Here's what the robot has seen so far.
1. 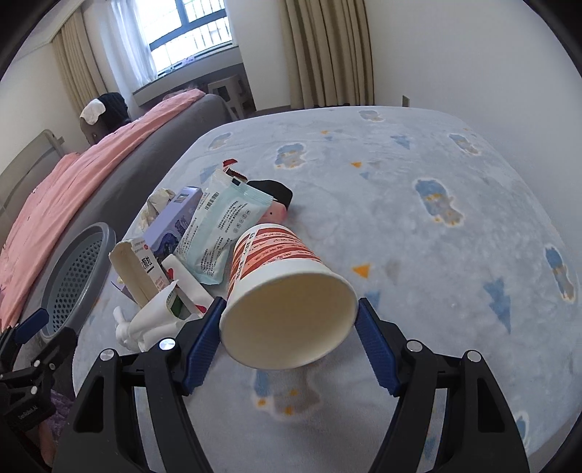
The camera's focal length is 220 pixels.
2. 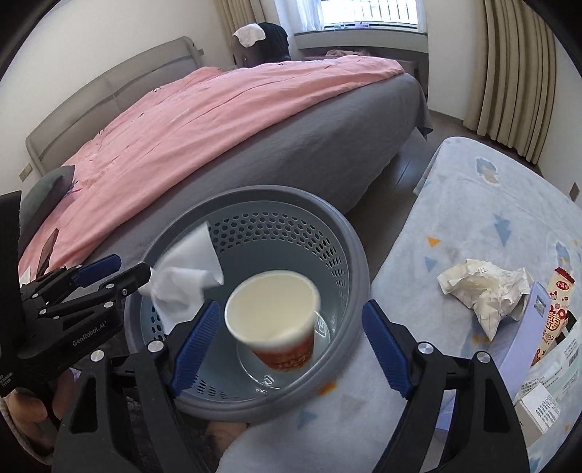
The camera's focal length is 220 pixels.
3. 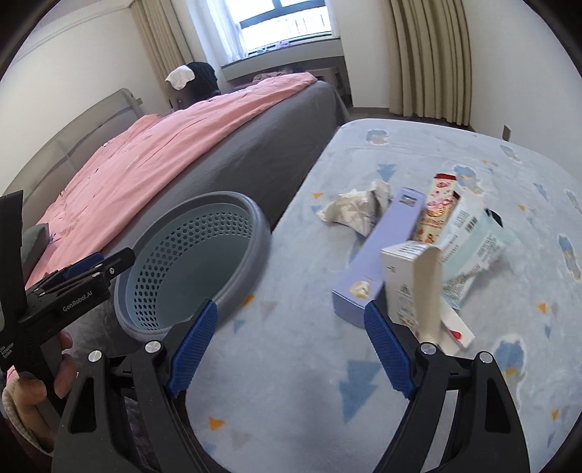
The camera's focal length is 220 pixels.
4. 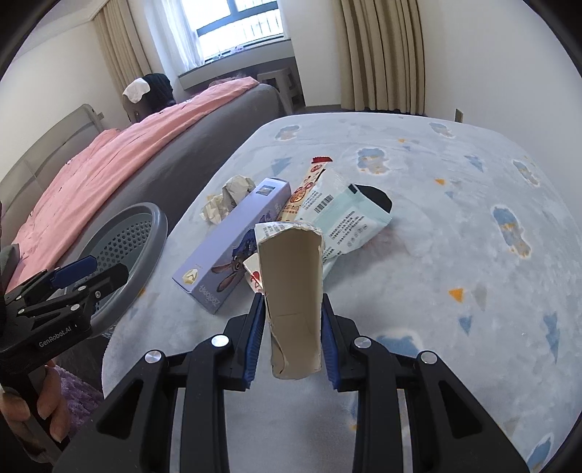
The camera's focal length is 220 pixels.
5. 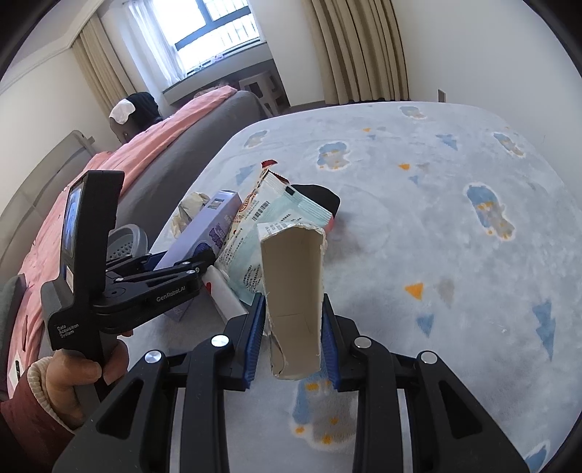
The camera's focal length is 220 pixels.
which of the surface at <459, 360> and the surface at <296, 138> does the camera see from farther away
the surface at <296, 138>
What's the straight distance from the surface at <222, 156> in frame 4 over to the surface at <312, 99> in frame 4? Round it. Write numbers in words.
one hundred fifty-one centimetres
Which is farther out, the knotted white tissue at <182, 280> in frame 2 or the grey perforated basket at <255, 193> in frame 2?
the grey perforated basket
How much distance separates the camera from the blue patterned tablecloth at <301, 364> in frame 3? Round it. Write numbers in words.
seventeen centimetres
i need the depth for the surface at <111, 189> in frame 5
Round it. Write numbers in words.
ten centimetres
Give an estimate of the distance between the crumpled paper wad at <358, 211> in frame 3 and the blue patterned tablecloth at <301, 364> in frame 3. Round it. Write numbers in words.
fifteen centimetres
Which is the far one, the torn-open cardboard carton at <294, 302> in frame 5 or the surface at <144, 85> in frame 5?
the surface at <144, 85> in frame 5
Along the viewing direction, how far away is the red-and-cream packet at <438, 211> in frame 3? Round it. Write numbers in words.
twenty centimetres
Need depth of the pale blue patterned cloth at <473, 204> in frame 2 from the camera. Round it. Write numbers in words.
twenty-two centimetres
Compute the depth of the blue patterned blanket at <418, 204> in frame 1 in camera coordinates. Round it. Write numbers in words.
twenty-three centimetres
